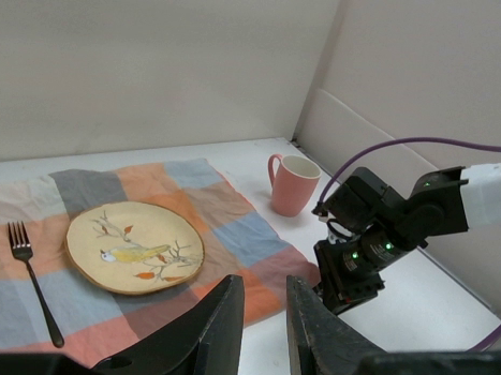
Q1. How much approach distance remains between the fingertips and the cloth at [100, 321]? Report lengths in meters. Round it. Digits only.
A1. 0.16

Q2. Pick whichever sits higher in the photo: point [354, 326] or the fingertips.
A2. the fingertips

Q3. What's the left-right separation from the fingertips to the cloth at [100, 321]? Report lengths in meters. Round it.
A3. left 0.22

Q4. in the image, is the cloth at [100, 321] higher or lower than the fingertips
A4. lower

